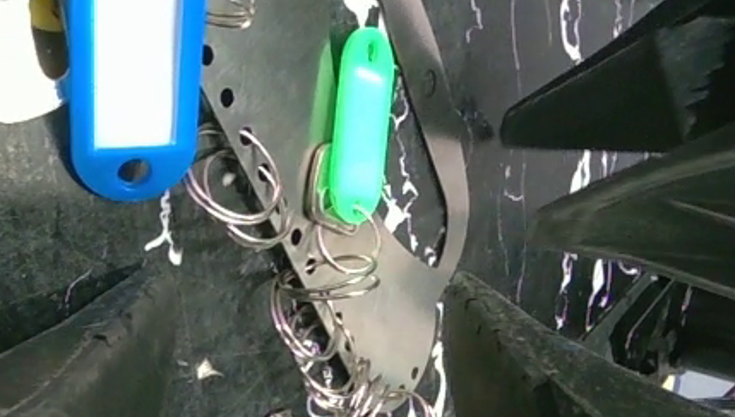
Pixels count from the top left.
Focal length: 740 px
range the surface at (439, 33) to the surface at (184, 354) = 120 mm.
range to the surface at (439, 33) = 220 mm.
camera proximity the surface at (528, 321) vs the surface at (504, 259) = The surface at (528, 321).
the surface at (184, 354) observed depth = 158 mm.
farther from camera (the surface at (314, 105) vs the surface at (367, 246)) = The surface at (367, 246).
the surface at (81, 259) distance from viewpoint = 133 mm.
